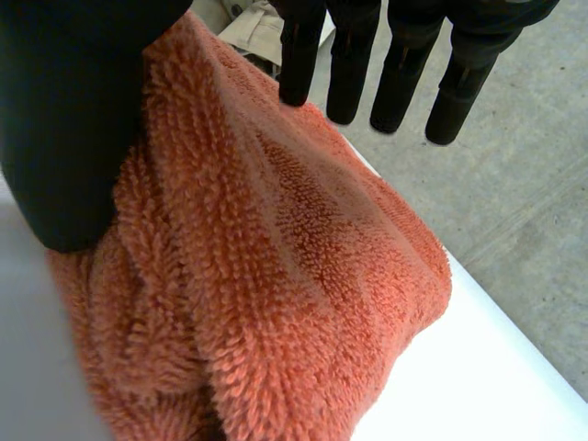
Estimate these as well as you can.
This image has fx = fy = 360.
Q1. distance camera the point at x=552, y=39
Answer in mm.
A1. I'd estimate 573 mm.

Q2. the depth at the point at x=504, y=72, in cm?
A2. About 60.9 cm from the camera.

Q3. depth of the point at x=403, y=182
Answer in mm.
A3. It's 690 mm away.

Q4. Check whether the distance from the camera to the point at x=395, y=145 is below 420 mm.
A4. nope

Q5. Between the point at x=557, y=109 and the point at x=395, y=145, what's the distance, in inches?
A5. ~10.2 in

